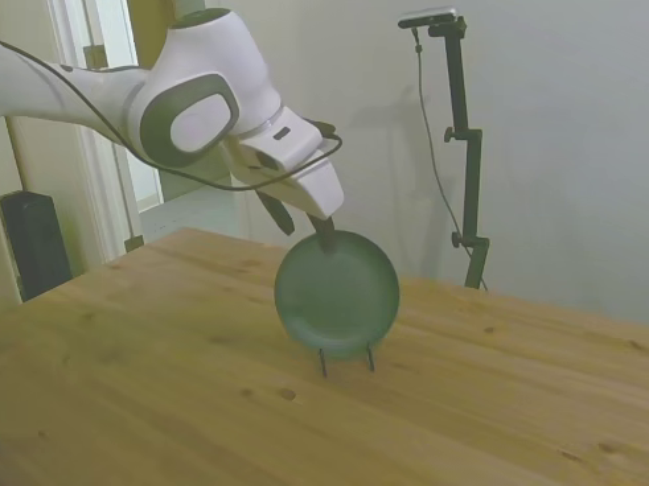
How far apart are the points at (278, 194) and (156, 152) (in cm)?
19.6
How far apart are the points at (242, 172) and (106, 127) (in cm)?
19.7
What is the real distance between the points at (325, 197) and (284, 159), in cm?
7.0
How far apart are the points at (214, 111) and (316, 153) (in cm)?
13.0
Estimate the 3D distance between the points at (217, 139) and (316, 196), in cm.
13.0
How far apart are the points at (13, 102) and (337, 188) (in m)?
0.354
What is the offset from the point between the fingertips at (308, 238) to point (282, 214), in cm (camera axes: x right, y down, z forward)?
-3.7, -3.2, 1.4
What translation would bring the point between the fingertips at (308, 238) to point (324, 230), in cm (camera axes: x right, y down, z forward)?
1.4, -1.9, -6.7
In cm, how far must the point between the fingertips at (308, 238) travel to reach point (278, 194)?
10.7
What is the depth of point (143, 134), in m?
0.512
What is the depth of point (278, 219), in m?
0.745
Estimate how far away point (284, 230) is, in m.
0.756
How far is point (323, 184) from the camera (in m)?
0.583
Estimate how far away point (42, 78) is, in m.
0.540
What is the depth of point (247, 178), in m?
0.709
